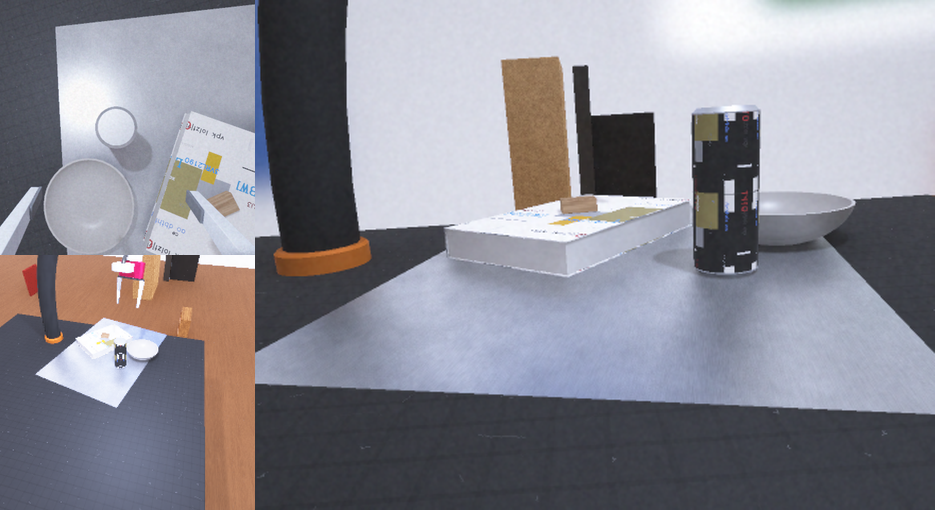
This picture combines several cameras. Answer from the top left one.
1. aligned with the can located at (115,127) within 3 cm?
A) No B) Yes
B
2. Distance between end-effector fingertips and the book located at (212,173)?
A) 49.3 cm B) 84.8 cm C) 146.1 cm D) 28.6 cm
D
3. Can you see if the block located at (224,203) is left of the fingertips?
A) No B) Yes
A
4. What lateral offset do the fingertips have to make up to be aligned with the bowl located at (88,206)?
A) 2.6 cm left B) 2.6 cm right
A
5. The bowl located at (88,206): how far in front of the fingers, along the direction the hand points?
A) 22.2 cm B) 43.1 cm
A
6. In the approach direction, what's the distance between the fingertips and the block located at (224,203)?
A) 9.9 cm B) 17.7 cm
B
